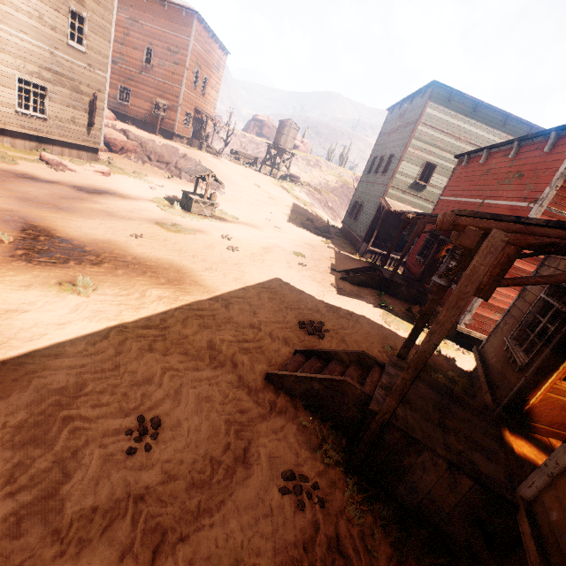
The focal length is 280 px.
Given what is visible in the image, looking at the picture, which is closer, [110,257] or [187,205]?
[110,257]

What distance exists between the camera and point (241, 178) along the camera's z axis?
90.9 feet

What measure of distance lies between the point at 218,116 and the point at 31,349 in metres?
73.6

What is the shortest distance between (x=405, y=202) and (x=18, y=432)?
21113mm

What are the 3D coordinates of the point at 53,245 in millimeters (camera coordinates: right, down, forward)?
(-5689, -932, 7016)

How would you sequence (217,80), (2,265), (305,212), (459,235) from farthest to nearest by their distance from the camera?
(217,80) → (305,212) → (2,265) → (459,235)

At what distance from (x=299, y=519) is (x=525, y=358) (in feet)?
15.7

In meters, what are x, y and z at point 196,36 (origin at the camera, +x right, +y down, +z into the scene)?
(-8.18, -23.36, 26.84)

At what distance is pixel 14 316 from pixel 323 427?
529cm

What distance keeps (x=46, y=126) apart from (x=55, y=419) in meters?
18.6

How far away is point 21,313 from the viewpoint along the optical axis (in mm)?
4676

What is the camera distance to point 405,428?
381 cm

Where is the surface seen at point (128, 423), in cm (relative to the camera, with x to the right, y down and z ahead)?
(-197, 179, 362)

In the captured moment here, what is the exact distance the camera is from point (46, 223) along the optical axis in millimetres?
7941

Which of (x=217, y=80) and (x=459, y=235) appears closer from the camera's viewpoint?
(x=459, y=235)

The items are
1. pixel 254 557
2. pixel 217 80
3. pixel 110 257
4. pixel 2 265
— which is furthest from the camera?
pixel 217 80

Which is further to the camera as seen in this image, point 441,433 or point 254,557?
point 441,433

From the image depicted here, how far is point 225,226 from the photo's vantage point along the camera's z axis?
14258 mm

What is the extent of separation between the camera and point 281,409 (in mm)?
4707

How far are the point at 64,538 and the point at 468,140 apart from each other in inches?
928

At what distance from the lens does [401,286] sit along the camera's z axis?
39.5 feet

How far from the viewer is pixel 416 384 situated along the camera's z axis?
193 inches

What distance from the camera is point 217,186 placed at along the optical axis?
75.0ft
